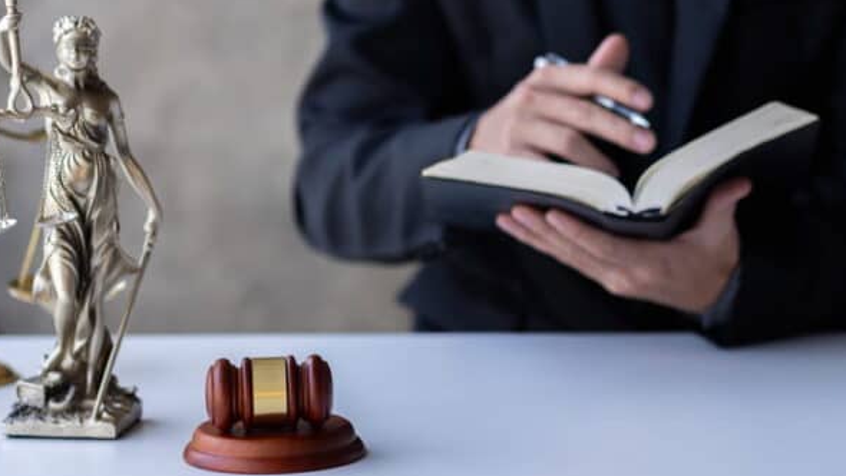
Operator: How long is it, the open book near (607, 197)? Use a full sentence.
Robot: The longest side of the open book near (607, 197) is approximately 0.28 meters.
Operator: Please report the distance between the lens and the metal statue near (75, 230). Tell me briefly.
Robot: The depth at the metal statue near (75, 230) is 1.55 meters.
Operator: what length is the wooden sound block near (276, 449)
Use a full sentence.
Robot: Measured end to end, the wooden sound block near (276, 449) is approximately 0.12 meters.
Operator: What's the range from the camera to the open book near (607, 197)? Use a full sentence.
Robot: By my estimate, the open book near (607, 197) is 1.70 meters from the camera.
